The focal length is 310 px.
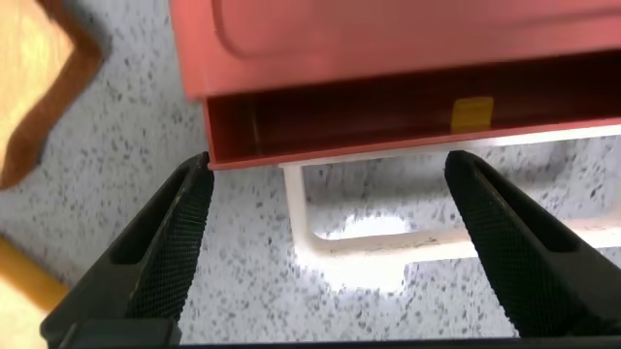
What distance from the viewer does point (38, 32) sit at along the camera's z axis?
142 mm

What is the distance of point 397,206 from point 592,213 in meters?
0.106

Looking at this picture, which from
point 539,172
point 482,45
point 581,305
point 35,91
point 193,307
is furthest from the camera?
point 193,307

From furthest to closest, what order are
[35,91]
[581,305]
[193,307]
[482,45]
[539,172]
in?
[193,307]
[539,172]
[35,91]
[482,45]
[581,305]

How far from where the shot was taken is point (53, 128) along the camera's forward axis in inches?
6.96

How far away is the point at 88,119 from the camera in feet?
0.575

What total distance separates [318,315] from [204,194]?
0.399 feet

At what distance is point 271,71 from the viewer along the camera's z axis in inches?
3.56

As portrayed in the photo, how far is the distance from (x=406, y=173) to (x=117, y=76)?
16.7cm

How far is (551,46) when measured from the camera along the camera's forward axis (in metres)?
0.085

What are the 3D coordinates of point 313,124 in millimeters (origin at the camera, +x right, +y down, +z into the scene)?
(5, -26, 165)

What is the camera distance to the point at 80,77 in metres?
0.157

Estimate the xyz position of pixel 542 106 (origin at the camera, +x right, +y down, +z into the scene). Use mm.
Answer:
(118, -33, 153)

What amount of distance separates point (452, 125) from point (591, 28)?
75 millimetres

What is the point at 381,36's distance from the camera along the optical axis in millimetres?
89

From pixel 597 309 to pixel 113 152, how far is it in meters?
0.207

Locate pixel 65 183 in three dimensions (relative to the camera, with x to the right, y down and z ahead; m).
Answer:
(-0.141, 0.006, 0.183)

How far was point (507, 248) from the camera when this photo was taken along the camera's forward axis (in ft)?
0.273

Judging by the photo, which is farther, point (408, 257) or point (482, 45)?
point (408, 257)

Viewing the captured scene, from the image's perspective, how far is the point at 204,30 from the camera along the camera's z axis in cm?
9.0

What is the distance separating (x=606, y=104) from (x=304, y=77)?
156 mm

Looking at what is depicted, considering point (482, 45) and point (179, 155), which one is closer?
point (482, 45)

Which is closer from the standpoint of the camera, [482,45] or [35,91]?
[482,45]
